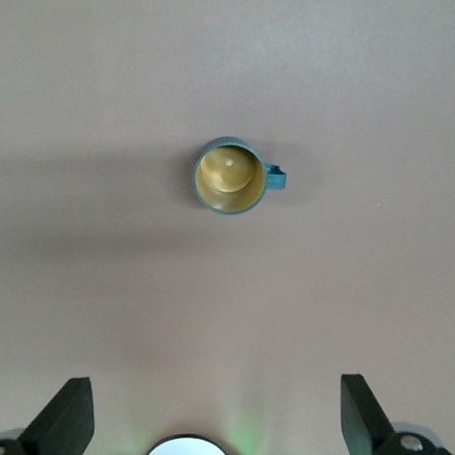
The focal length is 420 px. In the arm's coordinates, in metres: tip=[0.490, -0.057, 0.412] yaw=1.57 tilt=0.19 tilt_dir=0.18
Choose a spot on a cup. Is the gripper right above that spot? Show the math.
Cup: at (234, 178)
Spot straight below the gripper: (222, 182)
Offset right in the picture ≈ 0.015 m
Offset up in the picture ≈ 0.005 m
Picture right, in the arm's axes = (cos(yaw), sin(yaw)) = (cos(1.57), sin(1.57)) = (0.001, 1.000)
Picture up, in the arm's axes = (-sin(yaw), cos(yaw)) = (-1.000, 0.001)
Move = offset right * picture right + offset up * picture up = 0.015 * (0.001, 1.000) + 0.005 * (-1.000, 0.001) = (-0.005, 0.015) m
New position = tip + move = (0.490, -0.057) + (-0.005, 0.015) = (0.485, -0.042) m
Length of the move = sqrt((-0.005)^2 + 0.015^2) = 0.016 m
Lined up (within 0.02 m)? 0.016 < 0.02, so yes
